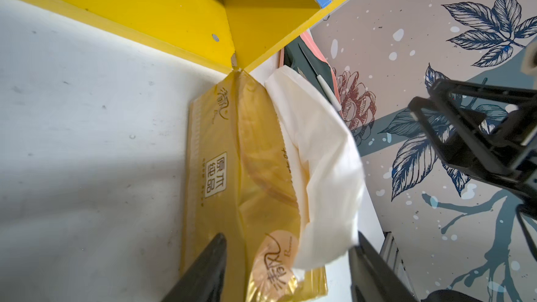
Q: Figure out the distance from the fingertips to the soft gold foil tissue pack at column 241, row 200.
[A] 1.5 inches
[B] 2.4 inches
A: A
